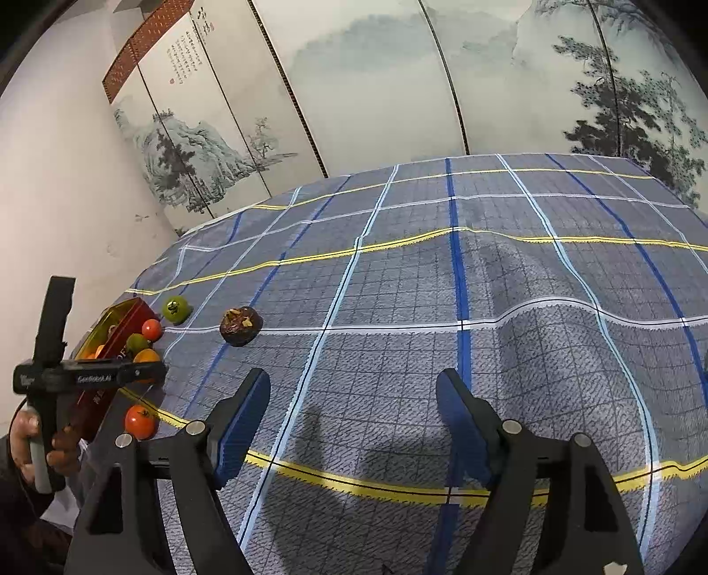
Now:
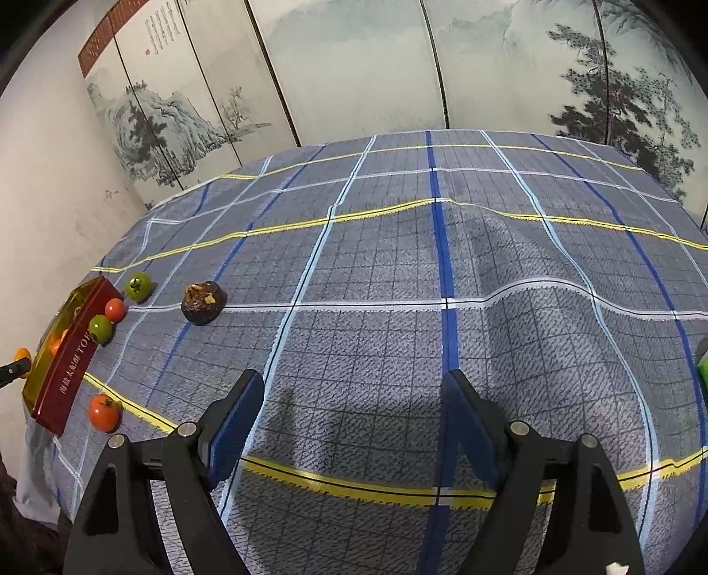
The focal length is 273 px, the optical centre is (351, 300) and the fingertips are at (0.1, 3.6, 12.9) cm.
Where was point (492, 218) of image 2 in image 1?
[505, 244]
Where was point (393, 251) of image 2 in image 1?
[415, 278]
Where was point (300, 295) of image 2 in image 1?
[331, 320]
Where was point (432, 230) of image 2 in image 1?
[450, 258]
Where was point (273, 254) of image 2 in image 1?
[305, 283]
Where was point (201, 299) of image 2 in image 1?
[238, 322]
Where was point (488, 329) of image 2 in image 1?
[499, 347]
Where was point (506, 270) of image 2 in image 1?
[515, 292]
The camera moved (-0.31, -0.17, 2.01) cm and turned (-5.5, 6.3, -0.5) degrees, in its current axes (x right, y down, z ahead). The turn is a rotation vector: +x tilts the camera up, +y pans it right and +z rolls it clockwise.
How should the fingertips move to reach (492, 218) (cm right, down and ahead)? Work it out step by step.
Same point in image 1: (505, 244)
Lens distortion: too large to triangulate
Estimated depth ≈ 17.9 cm
Right of the camera ≈ 10.7 cm
Down from the camera ≈ -6.1 cm
From the fingertips = (right, down, depth) − fingertips = (10.7, -6.1, 17.9) − (0.1, 3.6, 12.9) = (10.6, -9.7, 5.0) cm
Would closing now pinch that exact spot? no
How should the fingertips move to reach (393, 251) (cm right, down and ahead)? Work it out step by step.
Same point in image 1: (415, 278)
Lens distortion: small
Corrected for the turn = (415, 278) rotated by (5.5, -6.3, 0.5) degrees = (385, 252)
Disparity in x = 385 − 393 = -8 px, too small to triangulate
Estimated depth ≈ 20.4 cm
Right of the camera ≈ 3.2 cm
Down from the camera ≈ -3.8 cm
From the fingertips = (right, down, depth) − fingertips = (3.2, -3.8, 20.4) − (0.1, 3.6, 12.9) = (3.1, -7.4, 7.5) cm
Would closing now pinch that exact spot? no
